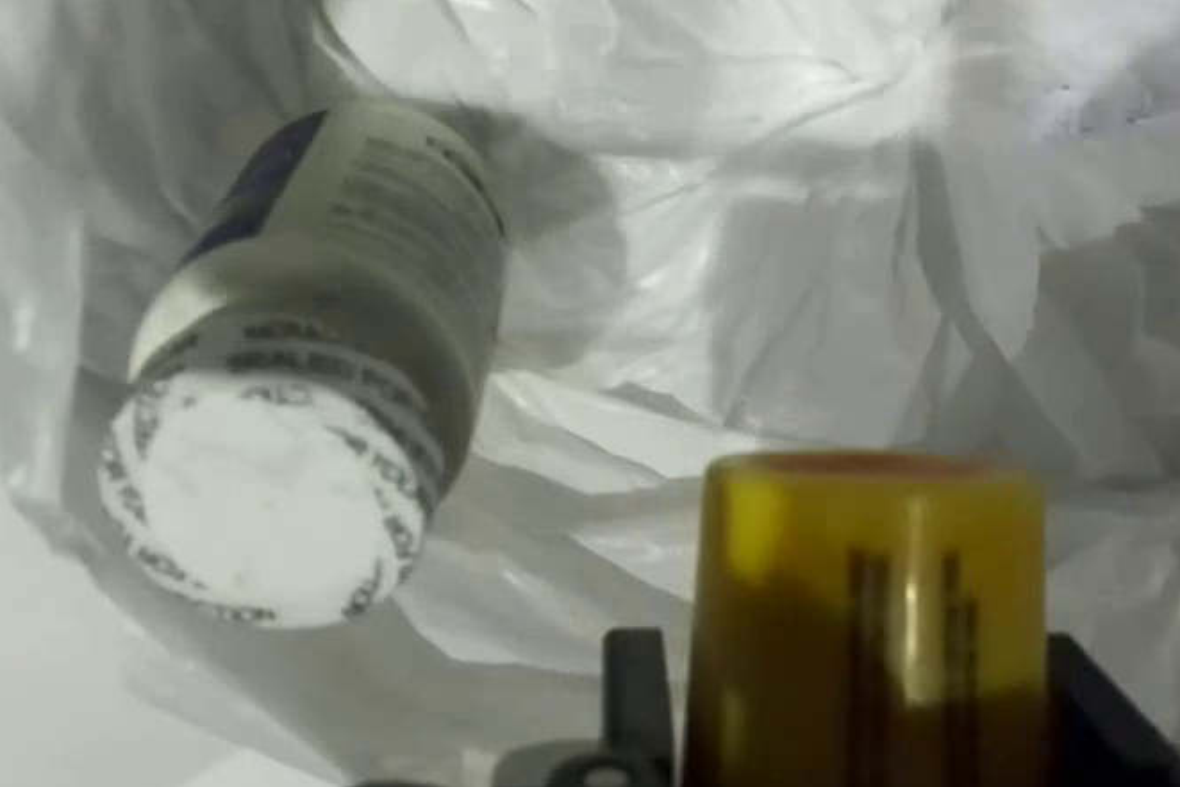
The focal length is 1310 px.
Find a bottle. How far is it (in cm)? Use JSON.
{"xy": [329, 350], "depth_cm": 15.3}
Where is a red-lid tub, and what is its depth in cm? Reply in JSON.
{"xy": [866, 668], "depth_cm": 14.5}
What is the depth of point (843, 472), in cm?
15.3
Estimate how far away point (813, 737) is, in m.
0.145
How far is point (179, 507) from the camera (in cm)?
15.5
